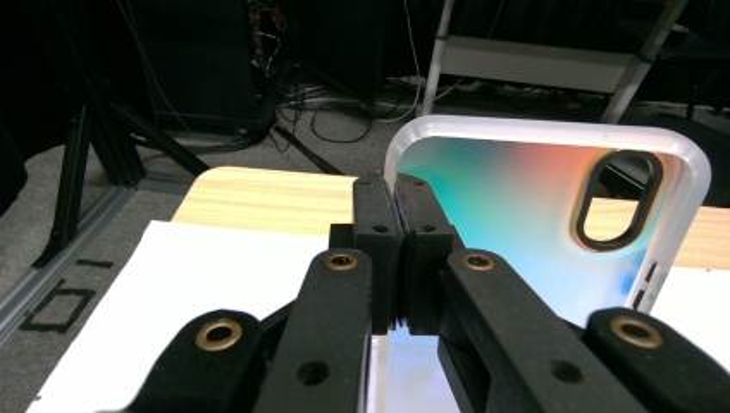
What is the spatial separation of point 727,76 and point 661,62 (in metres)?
0.702

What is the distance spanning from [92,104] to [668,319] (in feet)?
4.067

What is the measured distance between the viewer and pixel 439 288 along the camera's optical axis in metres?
0.081

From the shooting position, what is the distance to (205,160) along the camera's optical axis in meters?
1.352

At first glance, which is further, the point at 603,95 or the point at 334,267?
the point at 603,95

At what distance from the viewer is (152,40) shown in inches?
45.94

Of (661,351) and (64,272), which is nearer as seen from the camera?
(661,351)

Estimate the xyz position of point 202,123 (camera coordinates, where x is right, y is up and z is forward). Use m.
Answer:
(-0.593, 0.307, 1.367)

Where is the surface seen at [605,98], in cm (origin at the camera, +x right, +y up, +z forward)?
(120.3, 53.7, 184.5)

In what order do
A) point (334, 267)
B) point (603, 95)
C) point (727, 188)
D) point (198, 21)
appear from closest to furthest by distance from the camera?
point (334, 267), point (727, 188), point (198, 21), point (603, 95)

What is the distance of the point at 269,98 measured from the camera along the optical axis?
4.877 feet

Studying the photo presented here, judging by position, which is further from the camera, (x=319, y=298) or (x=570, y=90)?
(x=570, y=90)

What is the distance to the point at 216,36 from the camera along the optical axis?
1.183 meters

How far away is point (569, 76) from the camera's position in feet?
4.599

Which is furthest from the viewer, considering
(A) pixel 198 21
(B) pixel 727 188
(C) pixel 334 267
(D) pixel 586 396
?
(A) pixel 198 21

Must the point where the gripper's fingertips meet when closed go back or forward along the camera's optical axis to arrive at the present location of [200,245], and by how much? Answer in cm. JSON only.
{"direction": "forward", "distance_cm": 13.9}

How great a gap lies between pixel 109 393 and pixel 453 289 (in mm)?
190

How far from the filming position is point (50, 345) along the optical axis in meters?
0.823

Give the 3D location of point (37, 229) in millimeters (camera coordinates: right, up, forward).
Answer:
(-922, -66, 1045)

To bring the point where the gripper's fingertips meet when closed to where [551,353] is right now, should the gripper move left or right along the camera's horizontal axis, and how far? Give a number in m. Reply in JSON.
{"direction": "right", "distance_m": 0.017}

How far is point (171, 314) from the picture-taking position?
8.36 inches

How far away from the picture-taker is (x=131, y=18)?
107.3cm

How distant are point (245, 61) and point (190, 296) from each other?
1.190m

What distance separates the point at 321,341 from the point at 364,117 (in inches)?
64.14

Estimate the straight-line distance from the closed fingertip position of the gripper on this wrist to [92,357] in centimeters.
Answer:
18.2

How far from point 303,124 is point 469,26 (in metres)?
0.814

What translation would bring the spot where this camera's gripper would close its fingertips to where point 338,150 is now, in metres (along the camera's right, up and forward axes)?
(-0.108, 0.224, 1.333)
